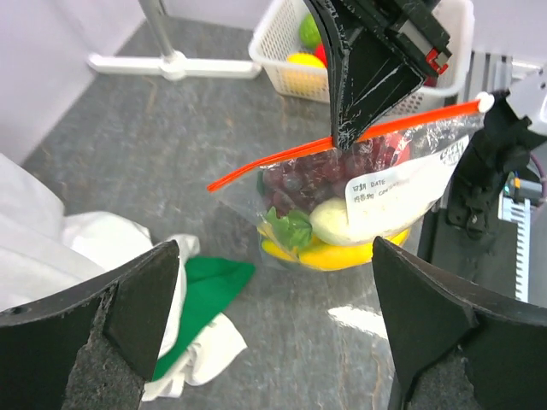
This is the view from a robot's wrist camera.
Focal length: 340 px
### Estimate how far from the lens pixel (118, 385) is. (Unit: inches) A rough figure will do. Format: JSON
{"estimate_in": 4}

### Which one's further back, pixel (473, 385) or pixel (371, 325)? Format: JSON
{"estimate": "pixel (371, 325)"}

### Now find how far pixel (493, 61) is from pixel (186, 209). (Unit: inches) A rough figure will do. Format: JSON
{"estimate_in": 26}

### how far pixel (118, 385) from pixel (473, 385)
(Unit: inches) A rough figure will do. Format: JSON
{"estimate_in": 4}

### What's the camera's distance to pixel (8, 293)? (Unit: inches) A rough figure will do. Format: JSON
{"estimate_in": 8}

